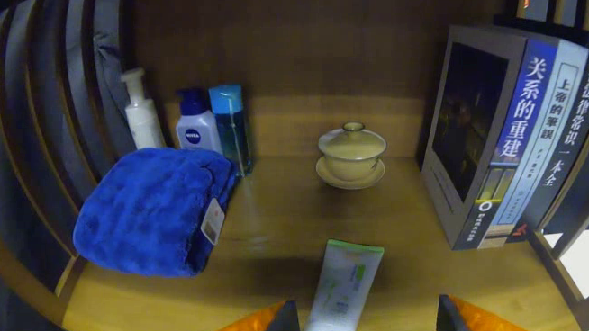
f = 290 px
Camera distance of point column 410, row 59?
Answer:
Point column 410, row 59 is at a depth of 13.9 inches.
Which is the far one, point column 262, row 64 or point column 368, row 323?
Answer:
Checking point column 262, row 64 against point column 368, row 323, the farther from the camera turns out to be point column 262, row 64.
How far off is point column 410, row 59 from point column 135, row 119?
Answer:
The Euclidean distance from point column 135, row 119 to point column 410, row 59 measures 15.5 inches.
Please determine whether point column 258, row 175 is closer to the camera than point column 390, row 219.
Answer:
Nope.
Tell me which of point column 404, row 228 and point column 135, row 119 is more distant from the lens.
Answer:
Measured from the camera, the farther of point column 404, row 228 and point column 135, row 119 is point column 135, row 119.
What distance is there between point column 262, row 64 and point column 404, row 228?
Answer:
The real-world distance between point column 262, row 64 and point column 404, row 228 is approximately 12.0 inches.
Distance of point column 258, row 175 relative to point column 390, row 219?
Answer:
Between point column 390, row 219 and point column 258, row 175, the distance is 7.9 inches.
